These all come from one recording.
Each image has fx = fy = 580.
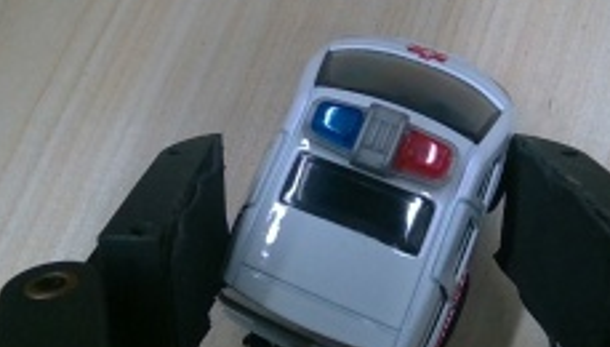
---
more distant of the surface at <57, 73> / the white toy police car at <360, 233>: the surface at <57, 73>
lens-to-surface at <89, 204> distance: 0.129 m
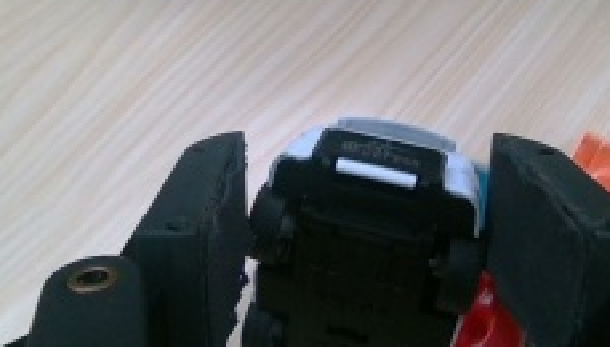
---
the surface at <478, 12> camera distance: 0.260 m
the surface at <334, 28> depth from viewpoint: 0.265 m
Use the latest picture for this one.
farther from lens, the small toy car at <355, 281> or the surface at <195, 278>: the small toy car at <355, 281>
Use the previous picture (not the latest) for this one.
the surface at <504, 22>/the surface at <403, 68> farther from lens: the surface at <504, 22>
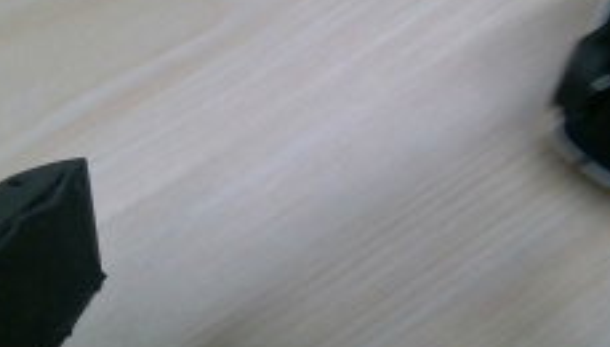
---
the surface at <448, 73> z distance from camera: 0.141 m
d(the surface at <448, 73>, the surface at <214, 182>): 0.063 m
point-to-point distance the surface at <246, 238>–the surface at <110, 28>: 0.073 m
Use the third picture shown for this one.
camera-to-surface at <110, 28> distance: 0.156 m
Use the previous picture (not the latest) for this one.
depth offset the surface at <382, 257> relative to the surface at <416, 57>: -0.156 m
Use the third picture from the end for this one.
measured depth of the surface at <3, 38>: 0.141 m
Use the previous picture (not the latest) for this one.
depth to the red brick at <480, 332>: 0.173 m
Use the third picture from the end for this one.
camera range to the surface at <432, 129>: 0.081 m
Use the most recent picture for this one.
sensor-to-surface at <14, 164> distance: 0.141 m
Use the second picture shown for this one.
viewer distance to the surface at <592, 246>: 0.071 m
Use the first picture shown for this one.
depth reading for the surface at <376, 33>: 0.131 m
